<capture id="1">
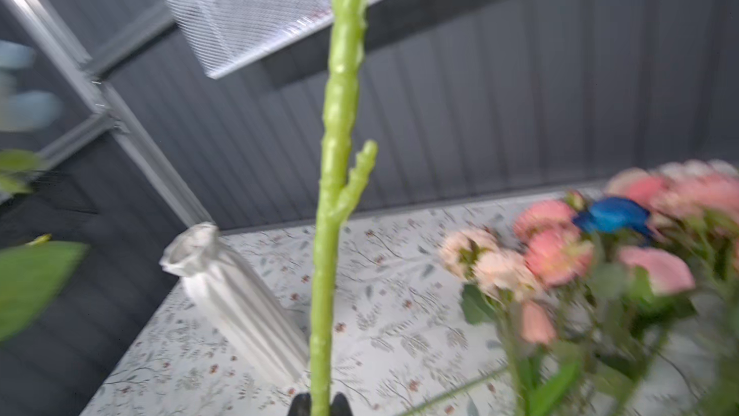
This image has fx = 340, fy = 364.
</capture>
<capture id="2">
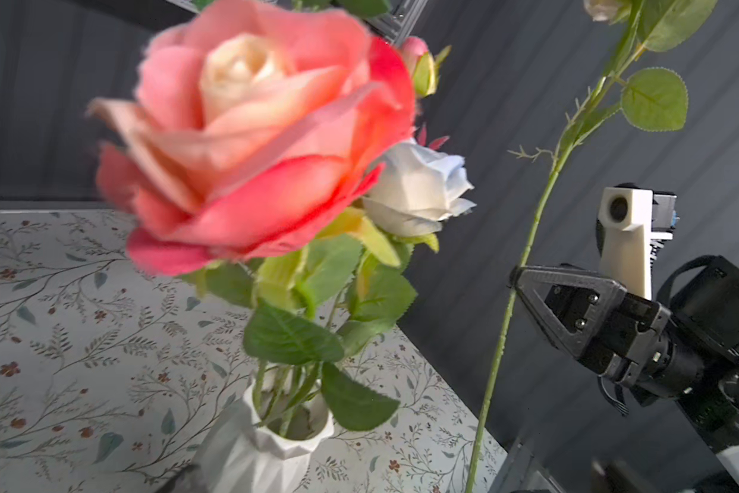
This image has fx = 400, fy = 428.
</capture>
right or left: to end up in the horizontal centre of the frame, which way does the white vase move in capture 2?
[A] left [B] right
[B] right
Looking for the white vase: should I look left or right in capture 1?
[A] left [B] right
[A] left
